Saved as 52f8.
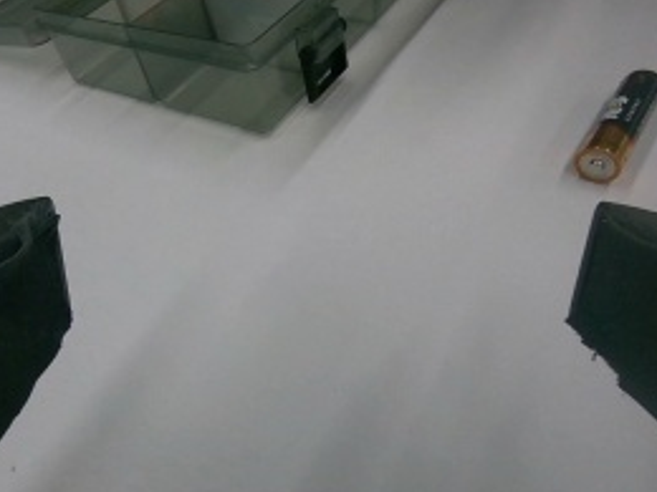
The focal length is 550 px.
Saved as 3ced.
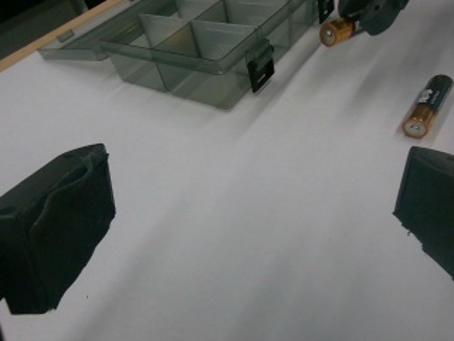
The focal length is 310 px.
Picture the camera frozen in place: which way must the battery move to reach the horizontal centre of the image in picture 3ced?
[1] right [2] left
2
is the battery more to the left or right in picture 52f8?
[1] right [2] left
1
